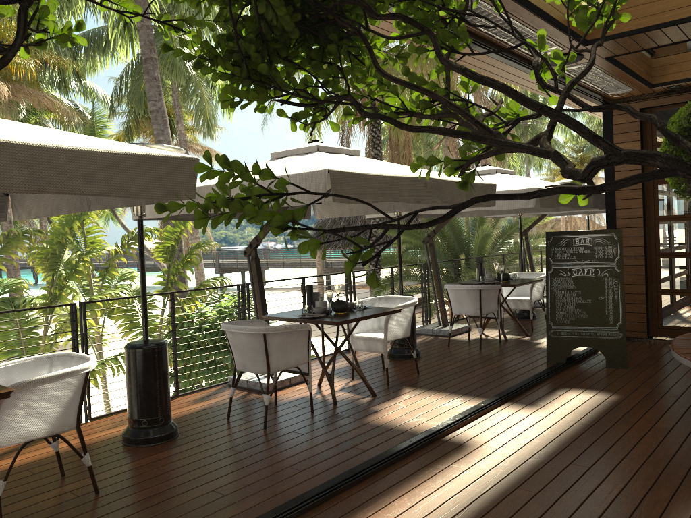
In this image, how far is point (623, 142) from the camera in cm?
741

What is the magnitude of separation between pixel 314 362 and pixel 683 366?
3.84m

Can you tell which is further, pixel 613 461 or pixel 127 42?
pixel 127 42

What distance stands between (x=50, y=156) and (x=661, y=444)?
392 centimetres

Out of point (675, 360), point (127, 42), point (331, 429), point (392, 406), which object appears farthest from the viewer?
point (127, 42)

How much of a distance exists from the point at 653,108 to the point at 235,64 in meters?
7.52

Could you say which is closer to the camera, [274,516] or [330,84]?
[330,84]

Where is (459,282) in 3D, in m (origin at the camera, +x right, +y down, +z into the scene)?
(1.52, 0.47, 8.01)

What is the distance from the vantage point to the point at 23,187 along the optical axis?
7.85 ft

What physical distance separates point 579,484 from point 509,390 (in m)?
1.90

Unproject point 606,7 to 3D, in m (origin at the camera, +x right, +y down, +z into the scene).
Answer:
(0.46, -0.43, 1.06)

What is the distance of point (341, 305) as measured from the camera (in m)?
5.33

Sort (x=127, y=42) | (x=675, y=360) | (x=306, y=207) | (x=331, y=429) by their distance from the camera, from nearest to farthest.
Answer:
(x=306, y=207) < (x=331, y=429) < (x=675, y=360) < (x=127, y=42)

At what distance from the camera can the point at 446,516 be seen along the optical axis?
3028 mm

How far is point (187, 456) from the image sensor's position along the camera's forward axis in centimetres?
403

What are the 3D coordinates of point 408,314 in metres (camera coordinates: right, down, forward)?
(0.62, 0.66, 5.91)

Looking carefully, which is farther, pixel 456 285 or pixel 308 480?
pixel 456 285

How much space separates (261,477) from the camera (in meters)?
3.63

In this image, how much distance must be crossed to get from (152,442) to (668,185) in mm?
6429

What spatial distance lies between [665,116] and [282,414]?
578 cm

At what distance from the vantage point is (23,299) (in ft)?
32.2

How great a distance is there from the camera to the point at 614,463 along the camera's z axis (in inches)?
142

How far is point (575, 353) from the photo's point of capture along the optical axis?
6.61 metres
